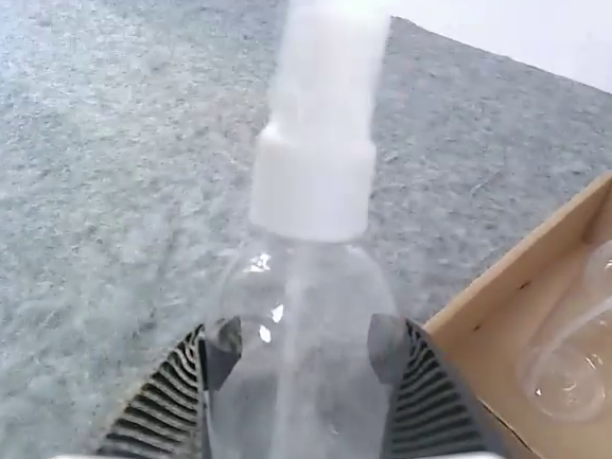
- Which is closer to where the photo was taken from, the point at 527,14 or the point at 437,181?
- The point at 437,181.
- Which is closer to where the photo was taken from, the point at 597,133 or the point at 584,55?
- The point at 597,133.
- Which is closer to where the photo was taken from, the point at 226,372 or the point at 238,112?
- The point at 226,372.
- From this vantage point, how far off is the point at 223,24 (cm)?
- 48.1 centimeters.
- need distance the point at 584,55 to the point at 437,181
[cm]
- 24.0 centimeters.
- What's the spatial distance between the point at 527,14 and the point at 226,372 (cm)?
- 50.7 centimeters.
